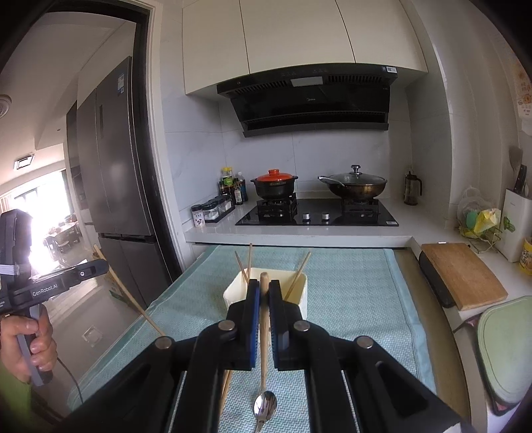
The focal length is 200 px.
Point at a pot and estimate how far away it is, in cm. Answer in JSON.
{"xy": [274, 185], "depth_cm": 99.1}
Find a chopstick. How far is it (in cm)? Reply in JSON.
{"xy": [292, 289], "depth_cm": 44.8}
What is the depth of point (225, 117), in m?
1.25
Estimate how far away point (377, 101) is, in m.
0.80
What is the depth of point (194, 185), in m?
1.05
